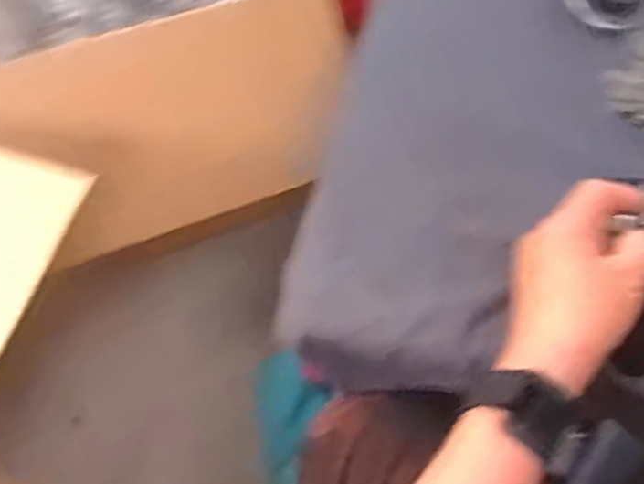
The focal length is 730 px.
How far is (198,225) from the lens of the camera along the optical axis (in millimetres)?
905

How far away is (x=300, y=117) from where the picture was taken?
883 millimetres

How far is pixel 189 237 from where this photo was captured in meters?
0.908

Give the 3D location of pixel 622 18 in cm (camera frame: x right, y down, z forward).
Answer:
(23.8, -17.5, 55.5)

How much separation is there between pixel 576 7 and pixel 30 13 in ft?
2.512

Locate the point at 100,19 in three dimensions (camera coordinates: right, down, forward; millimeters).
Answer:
(-309, -314, 1074)

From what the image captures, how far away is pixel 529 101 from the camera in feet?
1.768

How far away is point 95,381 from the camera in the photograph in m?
0.875

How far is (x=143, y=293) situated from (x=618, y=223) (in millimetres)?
624

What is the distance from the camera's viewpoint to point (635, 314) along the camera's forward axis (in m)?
0.372

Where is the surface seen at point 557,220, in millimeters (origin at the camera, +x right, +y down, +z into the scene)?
(132, -12, 394)

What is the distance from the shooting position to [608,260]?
0.380 metres

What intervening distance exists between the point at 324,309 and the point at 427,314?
6.0cm

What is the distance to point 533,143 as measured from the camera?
53.5cm

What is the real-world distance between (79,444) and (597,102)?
0.674 meters

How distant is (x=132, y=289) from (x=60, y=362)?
0.114 m

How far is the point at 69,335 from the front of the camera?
0.879 m
